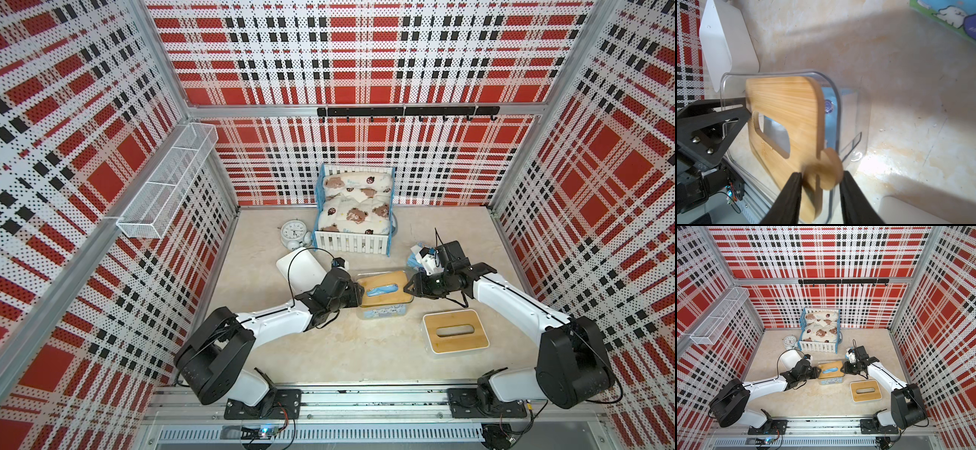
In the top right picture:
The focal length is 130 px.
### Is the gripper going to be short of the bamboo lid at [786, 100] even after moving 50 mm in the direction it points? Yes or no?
No

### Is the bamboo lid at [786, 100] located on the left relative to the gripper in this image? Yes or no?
Yes

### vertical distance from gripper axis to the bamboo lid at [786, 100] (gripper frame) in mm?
47 mm up.

